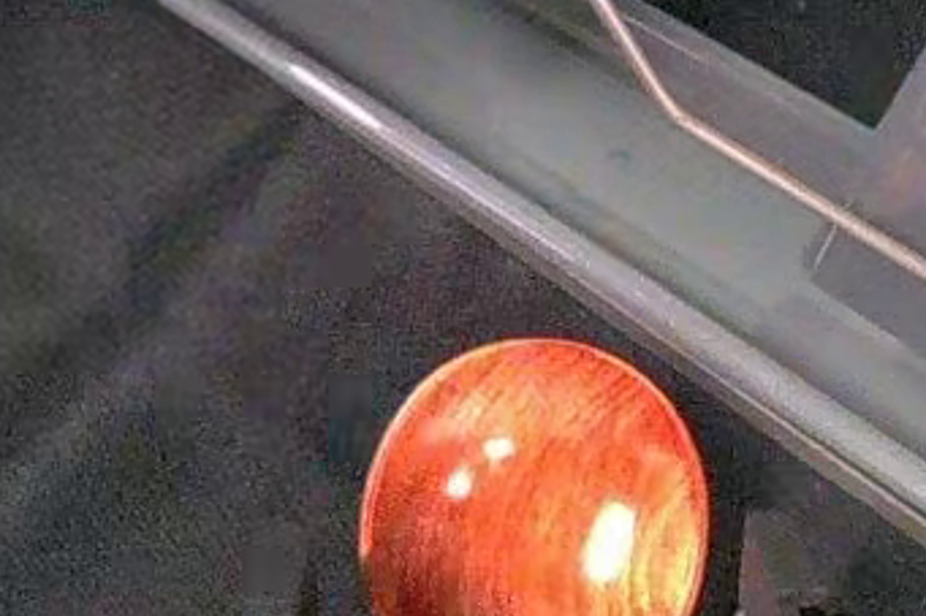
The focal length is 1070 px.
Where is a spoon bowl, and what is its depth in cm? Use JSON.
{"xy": [533, 525], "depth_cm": 19.2}
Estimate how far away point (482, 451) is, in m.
0.195
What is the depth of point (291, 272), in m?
0.236
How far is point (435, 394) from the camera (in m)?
0.192
